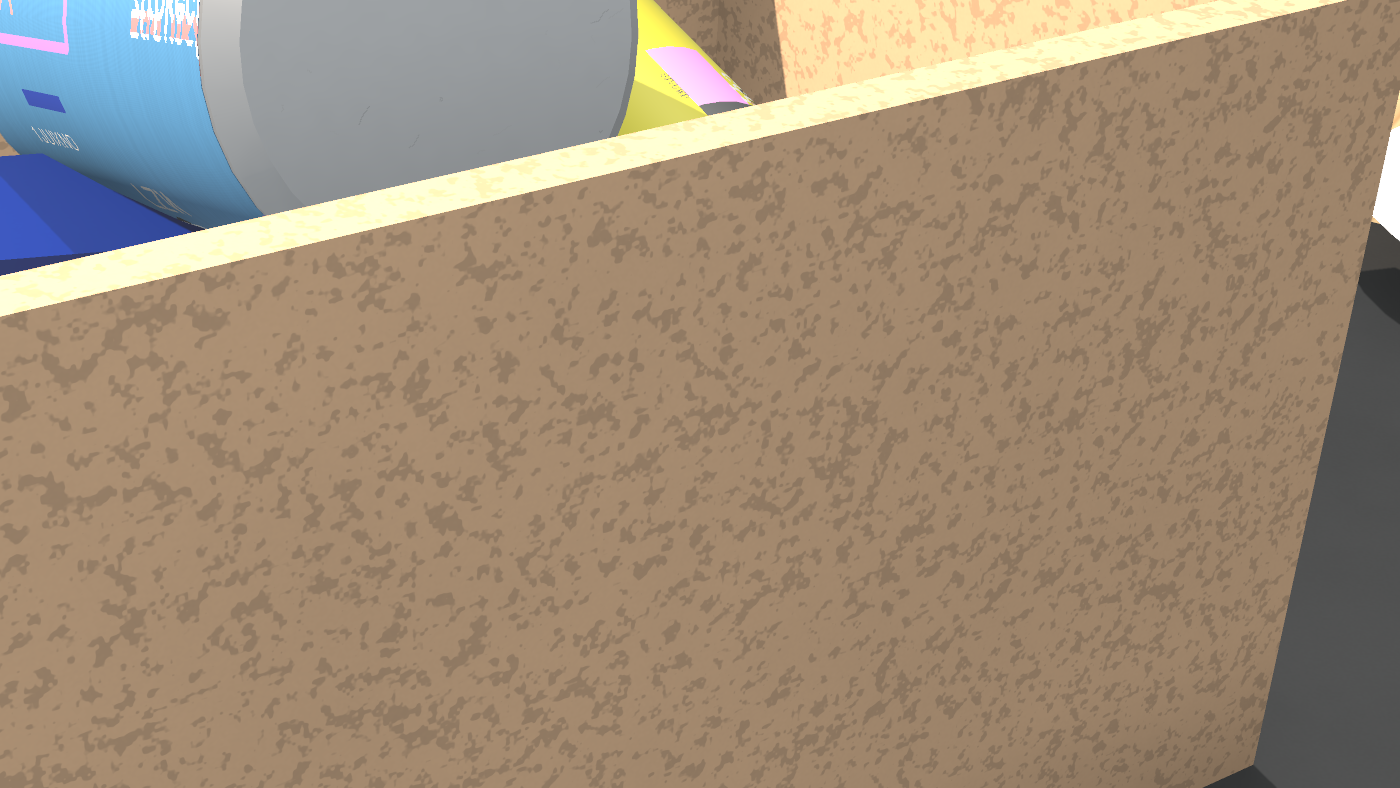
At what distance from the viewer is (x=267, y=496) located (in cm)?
32.2

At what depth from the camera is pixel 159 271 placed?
0.982ft

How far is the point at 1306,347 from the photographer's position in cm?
44.4

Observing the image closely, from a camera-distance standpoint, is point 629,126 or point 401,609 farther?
point 629,126

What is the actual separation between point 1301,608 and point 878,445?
0.199 meters

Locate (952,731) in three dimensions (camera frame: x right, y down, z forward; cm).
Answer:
(4.5, 6.0, 43.5)

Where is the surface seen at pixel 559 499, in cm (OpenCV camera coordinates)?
(-2.0, 1.5, 35.3)

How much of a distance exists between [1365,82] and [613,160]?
15.3 centimetres

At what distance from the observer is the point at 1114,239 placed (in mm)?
399

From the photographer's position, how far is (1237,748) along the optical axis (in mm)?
494

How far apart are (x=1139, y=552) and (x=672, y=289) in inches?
5.30

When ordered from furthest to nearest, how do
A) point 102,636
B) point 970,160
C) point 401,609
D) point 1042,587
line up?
point 1042,587 → point 970,160 → point 401,609 → point 102,636

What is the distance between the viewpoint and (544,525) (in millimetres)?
354

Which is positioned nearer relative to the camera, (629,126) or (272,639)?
(272,639)

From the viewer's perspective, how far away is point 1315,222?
42.8cm

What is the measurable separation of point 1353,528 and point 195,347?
354 millimetres

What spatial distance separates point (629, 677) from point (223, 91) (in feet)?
0.361

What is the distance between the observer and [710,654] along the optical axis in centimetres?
38.8

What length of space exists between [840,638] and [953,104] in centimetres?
9.5

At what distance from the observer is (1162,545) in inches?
17.56

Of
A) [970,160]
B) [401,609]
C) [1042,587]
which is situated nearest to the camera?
[401,609]

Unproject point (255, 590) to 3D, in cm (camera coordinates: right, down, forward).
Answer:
(-6.0, 2.7, 32.8)

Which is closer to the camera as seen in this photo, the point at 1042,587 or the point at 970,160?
the point at 970,160
